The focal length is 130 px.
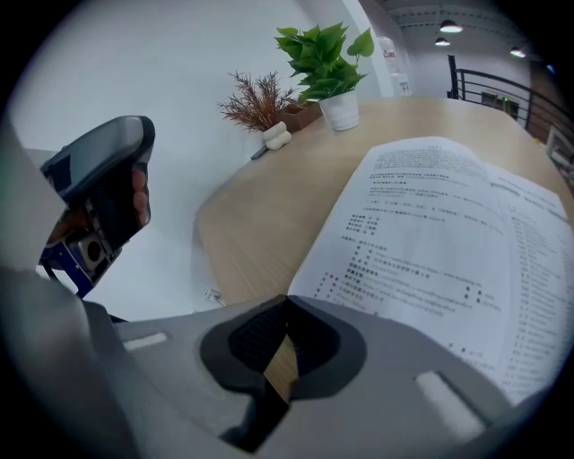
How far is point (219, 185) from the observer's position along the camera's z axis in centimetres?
53.4

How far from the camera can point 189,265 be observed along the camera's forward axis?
556 millimetres

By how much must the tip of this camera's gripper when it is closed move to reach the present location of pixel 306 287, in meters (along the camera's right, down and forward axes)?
(0.025, 0.007, 0.024)

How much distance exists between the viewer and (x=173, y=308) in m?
0.546

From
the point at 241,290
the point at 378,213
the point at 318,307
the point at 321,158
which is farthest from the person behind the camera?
the point at 321,158

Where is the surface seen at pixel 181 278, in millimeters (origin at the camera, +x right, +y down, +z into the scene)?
(-533, 249, 543)

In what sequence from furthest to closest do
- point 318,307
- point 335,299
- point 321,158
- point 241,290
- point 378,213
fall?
1. point 321,158
2. point 241,290
3. point 378,213
4. point 335,299
5. point 318,307

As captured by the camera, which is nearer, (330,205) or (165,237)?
(330,205)

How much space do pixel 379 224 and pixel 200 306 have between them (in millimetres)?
936

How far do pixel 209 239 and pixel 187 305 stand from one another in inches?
25.43

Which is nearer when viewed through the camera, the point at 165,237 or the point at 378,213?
the point at 378,213

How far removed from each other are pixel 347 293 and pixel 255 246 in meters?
0.140

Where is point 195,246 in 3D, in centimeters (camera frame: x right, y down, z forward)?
(-43.4, 8.7, 55.4)

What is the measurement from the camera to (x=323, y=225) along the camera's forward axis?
0.161 metres

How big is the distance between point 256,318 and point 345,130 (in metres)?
0.442

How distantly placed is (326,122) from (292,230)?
20.03 inches

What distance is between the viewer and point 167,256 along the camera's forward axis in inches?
18.82

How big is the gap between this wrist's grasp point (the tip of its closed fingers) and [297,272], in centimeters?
3.7

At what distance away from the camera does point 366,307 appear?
0.088 meters

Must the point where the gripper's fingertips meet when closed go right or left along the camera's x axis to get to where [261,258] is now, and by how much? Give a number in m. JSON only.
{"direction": "left", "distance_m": 0.030}

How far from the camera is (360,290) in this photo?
3.90 inches

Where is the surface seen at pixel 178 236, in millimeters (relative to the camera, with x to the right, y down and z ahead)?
(-480, 34, 492)

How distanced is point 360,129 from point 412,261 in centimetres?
35.2

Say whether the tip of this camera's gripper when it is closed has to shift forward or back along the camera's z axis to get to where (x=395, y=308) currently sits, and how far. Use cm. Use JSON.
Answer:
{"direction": "back", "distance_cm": 3.0}

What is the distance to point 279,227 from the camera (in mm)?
198

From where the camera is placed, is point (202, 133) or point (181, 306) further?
point (181, 306)

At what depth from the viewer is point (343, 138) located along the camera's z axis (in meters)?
0.282
